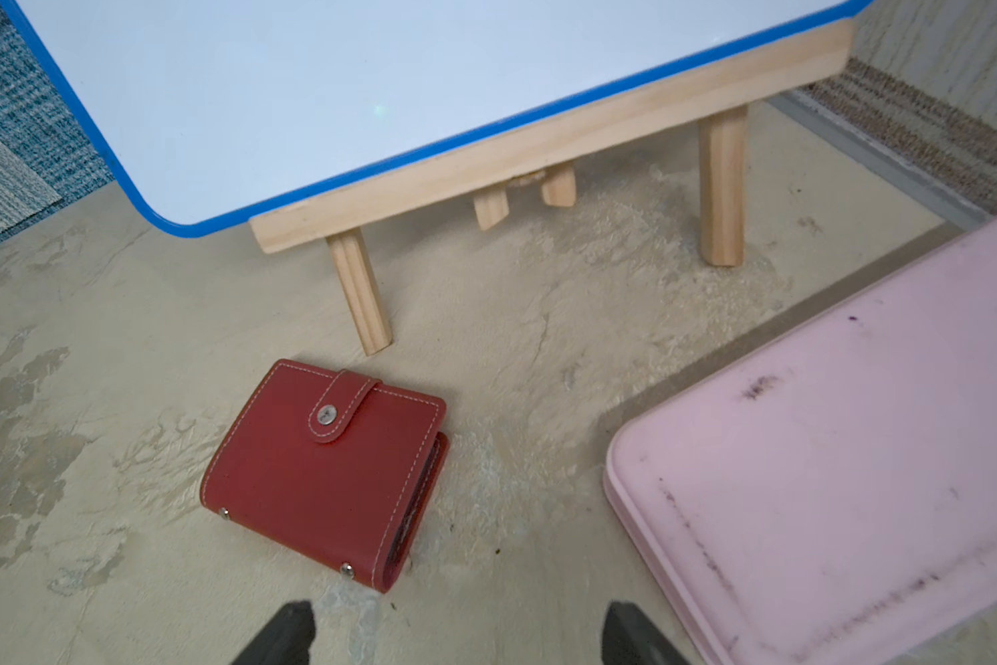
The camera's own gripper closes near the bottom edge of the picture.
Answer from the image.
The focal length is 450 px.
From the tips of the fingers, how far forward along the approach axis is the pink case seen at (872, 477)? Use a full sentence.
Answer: Along where the gripper points, the separation between its tips and the pink case is 0.052 m.
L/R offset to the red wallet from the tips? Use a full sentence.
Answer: The left/right gap between the gripper fingers and the red wallet measures 0.063 m left.
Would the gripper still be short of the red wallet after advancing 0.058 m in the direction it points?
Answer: Yes
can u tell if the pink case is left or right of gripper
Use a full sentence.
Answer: To bring the tool in line with the pink case, nudge it right.
